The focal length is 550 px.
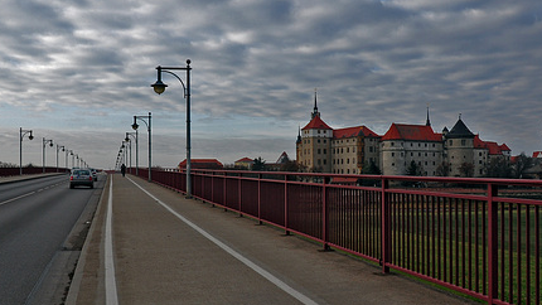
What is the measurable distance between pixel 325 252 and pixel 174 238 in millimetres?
3112

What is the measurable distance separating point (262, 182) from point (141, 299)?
697cm

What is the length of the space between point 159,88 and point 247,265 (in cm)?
1744

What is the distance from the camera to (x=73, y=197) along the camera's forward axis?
26.0 meters

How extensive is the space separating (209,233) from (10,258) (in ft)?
12.7

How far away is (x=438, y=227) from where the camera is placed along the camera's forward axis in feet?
21.8

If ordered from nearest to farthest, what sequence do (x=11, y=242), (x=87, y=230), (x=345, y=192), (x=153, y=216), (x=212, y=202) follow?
(x=345, y=192), (x=11, y=242), (x=87, y=230), (x=153, y=216), (x=212, y=202)

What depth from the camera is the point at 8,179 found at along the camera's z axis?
4899 centimetres

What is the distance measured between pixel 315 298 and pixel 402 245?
5.59ft

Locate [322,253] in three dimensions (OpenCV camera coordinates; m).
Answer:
(0.80, 1.61, 8.93)

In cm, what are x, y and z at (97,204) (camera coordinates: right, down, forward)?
(-649, 197, 2015)

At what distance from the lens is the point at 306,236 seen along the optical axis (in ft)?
33.4

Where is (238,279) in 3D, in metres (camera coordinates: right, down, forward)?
(-0.42, 1.61, 7.03)

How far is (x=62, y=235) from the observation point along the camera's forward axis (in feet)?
39.4

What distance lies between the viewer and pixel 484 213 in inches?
230

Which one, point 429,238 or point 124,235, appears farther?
point 124,235

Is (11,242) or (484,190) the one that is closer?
(484,190)

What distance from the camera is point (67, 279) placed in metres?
7.30

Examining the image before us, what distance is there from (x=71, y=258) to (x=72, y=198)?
17086mm

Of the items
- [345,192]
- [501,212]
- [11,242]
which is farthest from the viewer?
[11,242]

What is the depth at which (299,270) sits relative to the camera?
7.61 metres

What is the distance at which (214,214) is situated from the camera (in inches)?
605
